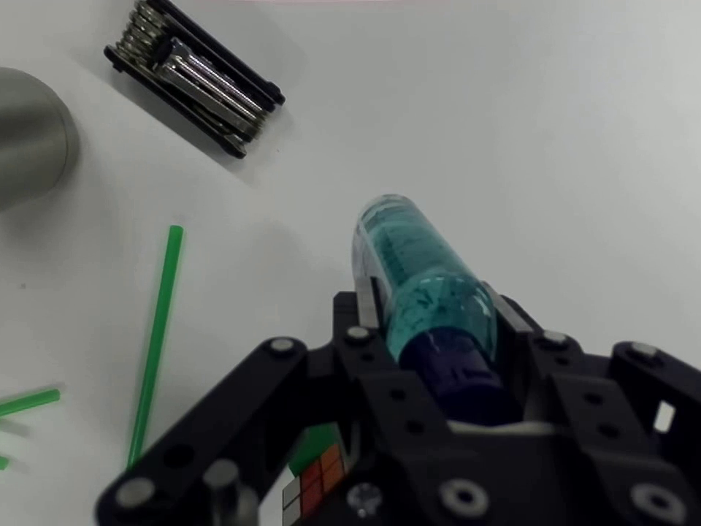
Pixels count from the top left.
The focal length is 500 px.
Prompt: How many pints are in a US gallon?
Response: There are 8 pints in a US gallon.

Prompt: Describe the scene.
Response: A black gripper holds a clear bottle with teal contents and a dark blue cap above a white surface. A folded black multitool, a grey metallic cylinder and some green sticks lie to the left. Part of a colorful puzzle cube shows at the bottom, behind the gripper.

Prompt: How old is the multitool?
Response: I can't tell its age from the photo.

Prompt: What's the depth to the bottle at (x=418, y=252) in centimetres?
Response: 16.5 centimetres.

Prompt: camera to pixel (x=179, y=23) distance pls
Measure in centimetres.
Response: 24.5 centimetres.

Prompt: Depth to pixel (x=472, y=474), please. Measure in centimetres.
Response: 7.6 centimetres.

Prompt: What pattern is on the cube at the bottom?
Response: It has a grid of small colored squares.

